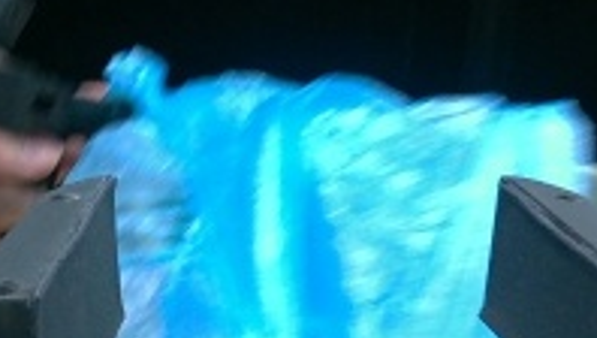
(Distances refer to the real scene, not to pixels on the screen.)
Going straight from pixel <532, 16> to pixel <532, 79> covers 0.14 meters.
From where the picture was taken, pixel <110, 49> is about 1.20 meters away.
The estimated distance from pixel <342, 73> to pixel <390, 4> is 0.19 meters.
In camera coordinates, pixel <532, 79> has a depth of 1.52 meters.
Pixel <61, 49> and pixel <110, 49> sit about 0.09 meters from each other.
